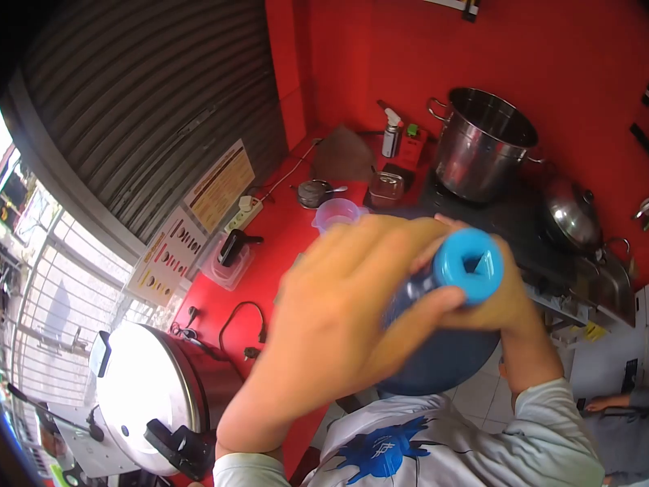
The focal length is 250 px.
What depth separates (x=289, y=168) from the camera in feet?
3.582

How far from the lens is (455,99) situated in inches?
22.93

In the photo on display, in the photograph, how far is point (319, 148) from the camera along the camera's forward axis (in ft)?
3.738

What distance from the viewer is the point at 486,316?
0.594 ft

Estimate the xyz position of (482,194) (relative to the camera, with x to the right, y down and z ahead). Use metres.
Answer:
(0.530, -0.174, 0.714)

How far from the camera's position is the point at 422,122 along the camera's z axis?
0.940 meters

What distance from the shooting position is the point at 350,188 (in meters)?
1.014

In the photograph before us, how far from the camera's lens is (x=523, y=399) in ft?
0.702

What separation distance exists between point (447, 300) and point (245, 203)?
0.908 meters

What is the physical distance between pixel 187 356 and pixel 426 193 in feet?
2.857

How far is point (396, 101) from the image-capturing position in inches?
36.27

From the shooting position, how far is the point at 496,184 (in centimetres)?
65.9

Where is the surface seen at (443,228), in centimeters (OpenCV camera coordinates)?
(7.0, -0.9, 13.6)

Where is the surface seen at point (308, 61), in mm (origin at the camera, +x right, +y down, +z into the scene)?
(-98, -848, 942)
